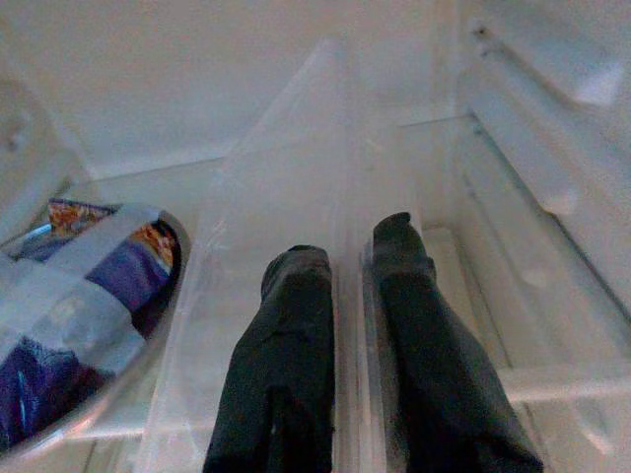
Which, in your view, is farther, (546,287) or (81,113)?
(81,113)

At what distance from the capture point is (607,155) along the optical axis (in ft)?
0.533

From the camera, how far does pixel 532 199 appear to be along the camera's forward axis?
0.231 m

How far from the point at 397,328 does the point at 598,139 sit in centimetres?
15.7

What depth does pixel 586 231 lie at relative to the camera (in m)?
0.185

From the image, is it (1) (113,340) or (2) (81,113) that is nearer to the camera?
(1) (113,340)

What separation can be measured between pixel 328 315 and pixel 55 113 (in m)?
0.385

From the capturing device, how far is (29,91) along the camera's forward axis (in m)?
0.338

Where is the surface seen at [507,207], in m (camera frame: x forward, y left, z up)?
(0.267, -0.132, 0.017)

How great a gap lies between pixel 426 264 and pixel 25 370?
7.54 inches

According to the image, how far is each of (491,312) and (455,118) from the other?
17.1 cm

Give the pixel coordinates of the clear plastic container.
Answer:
[286,187]

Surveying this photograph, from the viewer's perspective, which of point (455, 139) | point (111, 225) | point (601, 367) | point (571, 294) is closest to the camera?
point (601, 367)

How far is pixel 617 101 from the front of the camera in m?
0.153

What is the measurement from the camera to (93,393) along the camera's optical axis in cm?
18.4

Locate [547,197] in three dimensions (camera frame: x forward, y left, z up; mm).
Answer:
(210, -126, 19)

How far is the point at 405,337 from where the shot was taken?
64 mm

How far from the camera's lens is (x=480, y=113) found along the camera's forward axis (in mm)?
293
